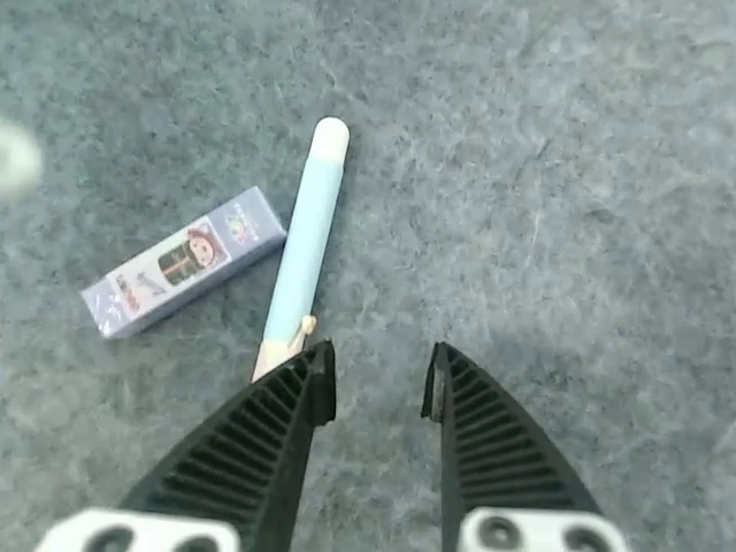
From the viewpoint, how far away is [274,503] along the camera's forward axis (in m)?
0.09

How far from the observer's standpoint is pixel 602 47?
184 mm

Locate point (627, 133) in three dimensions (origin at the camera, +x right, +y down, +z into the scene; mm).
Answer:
(84, -48, 177)

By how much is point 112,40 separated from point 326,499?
17.2 cm

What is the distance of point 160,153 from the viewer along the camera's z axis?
0.578 feet

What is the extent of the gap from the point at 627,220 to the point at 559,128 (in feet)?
0.13

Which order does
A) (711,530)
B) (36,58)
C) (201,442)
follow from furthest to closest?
(36,58)
(711,530)
(201,442)

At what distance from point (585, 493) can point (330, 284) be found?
0.337ft

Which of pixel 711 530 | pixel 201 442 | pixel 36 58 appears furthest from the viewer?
pixel 36 58

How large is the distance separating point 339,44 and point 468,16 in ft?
0.15

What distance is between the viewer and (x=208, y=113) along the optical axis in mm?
179

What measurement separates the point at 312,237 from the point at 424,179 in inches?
1.72

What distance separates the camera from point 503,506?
0.08 metres

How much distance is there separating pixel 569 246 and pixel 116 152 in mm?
155

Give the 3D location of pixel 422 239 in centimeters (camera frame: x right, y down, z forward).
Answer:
(1.4, -1.2, 17.0)

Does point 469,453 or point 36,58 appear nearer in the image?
point 469,453

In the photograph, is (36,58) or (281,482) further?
(36,58)

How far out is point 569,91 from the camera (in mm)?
180

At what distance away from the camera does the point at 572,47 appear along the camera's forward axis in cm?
18.4

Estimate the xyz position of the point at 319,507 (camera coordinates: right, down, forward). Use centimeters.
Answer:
(-1.8, 6.9, 15.5)

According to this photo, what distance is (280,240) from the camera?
0.532 ft

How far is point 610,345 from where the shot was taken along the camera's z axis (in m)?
0.16
